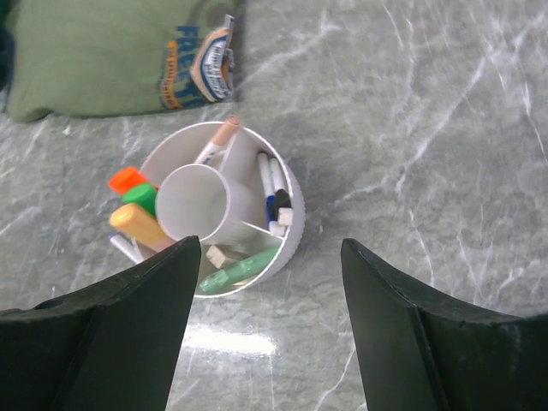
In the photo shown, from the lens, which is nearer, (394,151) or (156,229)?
(156,229)

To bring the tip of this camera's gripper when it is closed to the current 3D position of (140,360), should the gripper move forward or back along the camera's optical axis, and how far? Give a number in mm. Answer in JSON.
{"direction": "back", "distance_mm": 60}

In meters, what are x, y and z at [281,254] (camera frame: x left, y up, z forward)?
(-0.001, -0.041, 0.272)

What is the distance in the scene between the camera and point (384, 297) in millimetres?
86

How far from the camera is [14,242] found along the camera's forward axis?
445mm

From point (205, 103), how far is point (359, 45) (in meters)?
0.187

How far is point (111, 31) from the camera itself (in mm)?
434

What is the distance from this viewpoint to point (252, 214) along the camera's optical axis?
295 millimetres

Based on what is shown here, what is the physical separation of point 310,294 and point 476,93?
26.3cm

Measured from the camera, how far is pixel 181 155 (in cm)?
32.3

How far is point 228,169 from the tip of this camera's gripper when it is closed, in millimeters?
157

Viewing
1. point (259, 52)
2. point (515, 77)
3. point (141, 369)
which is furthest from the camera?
point (259, 52)

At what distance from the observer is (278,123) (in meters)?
0.380

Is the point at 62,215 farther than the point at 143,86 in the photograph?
Yes

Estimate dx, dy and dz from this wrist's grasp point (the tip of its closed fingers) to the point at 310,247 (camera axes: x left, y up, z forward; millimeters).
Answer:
(-37, -27, 203)

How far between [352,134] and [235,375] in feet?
0.928

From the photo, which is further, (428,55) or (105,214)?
(105,214)

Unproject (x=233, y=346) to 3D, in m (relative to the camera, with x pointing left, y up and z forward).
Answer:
(0.050, -0.152, 0.357)

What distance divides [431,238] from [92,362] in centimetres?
31.9

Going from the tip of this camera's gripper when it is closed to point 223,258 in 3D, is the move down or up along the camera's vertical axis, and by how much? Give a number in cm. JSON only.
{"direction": "down", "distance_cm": 2.7}

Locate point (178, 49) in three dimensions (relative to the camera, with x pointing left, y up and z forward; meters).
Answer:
(0.120, 0.182, 0.394)

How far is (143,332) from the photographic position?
0.091m

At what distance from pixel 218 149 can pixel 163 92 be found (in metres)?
0.149

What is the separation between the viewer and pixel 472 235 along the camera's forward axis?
31.9cm

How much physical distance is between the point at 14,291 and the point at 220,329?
0.955 feet

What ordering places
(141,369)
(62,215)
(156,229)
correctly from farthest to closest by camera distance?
1. (62,215)
2. (156,229)
3. (141,369)

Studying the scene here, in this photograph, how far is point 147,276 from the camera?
9.6cm
